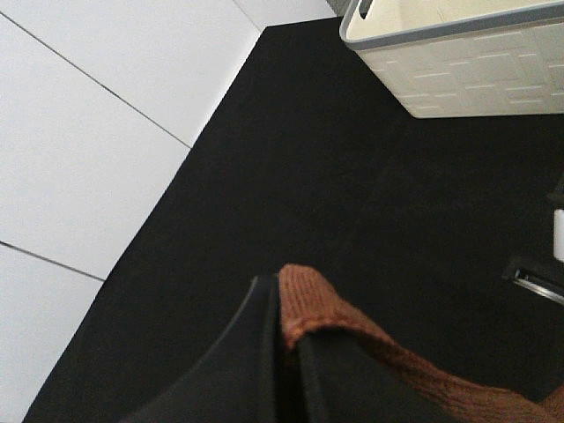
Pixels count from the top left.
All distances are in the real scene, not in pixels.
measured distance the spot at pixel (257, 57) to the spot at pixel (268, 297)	105 centimeters.
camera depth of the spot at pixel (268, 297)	10 centimeters.
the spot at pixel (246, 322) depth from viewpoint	9 centimeters.
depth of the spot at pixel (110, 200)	103 centimeters.
